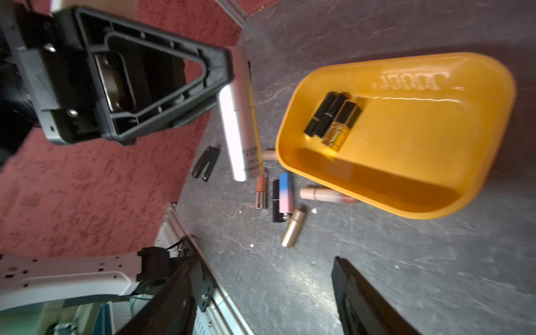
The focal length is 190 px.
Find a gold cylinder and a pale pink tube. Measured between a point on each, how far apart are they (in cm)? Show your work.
Gold cylinder: at (298, 215), depth ≈ 32.3 cm
Pale pink tube: at (322, 194), depth ≈ 30.0 cm
Gap in the image plane ≈ 5.0 cm
Depth gap = 32.3 - 30.0 = 2.3 cm
Straight-line distance = √(gap in the image plane² + depth gap²) = √(5.0² + 2.3²) = 5.5 cm
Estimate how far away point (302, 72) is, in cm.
42.5
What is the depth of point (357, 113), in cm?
29.7
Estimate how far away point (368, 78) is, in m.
0.272
